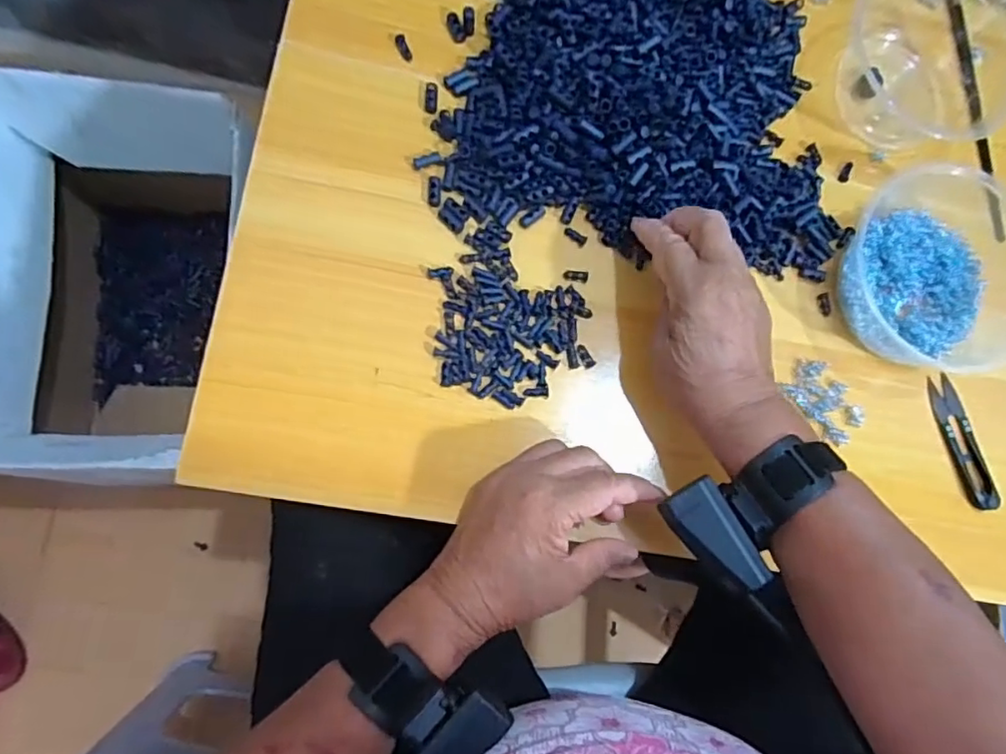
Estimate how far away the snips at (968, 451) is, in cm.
43.6
